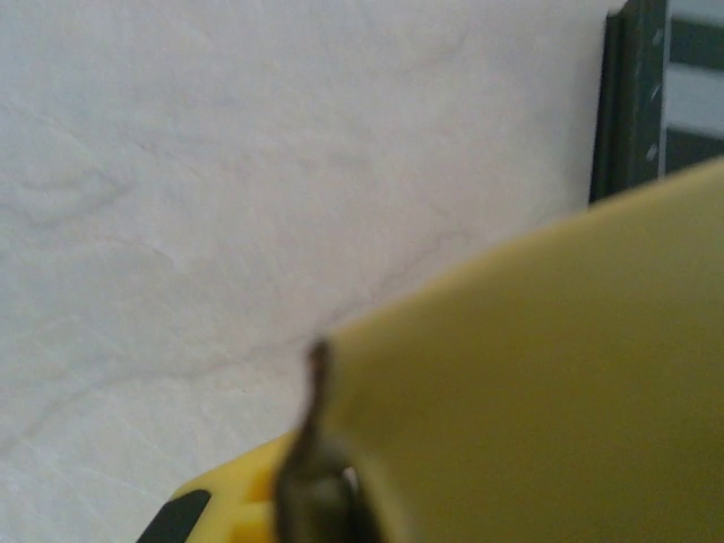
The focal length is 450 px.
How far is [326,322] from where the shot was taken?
0.24 metres

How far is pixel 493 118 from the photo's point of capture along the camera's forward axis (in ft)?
0.94

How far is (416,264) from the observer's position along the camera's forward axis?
0.26m

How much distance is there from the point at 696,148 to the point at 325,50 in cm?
23.0

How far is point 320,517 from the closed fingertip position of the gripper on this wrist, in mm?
36

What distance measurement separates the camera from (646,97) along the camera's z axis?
0.24 metres

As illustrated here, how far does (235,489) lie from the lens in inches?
2.50

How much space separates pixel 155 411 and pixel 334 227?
139 mm

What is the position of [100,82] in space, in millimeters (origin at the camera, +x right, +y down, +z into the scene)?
(-173, -129, 297)

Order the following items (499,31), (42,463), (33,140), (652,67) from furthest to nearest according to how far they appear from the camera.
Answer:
(499,31)
(33,140)
(652,67)
(42,463)

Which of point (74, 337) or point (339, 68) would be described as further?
point (339, 68)

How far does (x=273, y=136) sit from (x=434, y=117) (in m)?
0.10

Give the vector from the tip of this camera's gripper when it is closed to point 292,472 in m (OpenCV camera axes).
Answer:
(-0.011, -0.003, -0.021)

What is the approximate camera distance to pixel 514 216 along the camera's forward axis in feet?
0.87

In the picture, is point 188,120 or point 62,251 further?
point 188,120

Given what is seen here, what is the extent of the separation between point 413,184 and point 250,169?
10.1cm

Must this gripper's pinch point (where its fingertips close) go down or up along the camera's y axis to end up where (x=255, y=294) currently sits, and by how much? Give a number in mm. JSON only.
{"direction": "up", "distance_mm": 23}

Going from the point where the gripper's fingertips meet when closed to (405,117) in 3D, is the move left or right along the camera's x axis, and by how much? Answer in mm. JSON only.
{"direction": "right", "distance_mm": 31}

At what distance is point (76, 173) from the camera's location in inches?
10.84

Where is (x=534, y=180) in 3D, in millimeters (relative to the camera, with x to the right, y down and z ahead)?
(110, -57, 271)

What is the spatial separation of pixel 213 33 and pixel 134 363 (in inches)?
9.03

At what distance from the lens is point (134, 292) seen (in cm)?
25.1

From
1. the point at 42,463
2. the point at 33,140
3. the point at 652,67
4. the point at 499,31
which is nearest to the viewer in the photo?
the point at 42,463

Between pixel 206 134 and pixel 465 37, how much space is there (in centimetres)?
18.9

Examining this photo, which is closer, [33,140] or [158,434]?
[158,434]

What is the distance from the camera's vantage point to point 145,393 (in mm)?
234

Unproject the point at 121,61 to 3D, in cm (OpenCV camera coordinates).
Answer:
(-16.1, -14.5, 30.2)
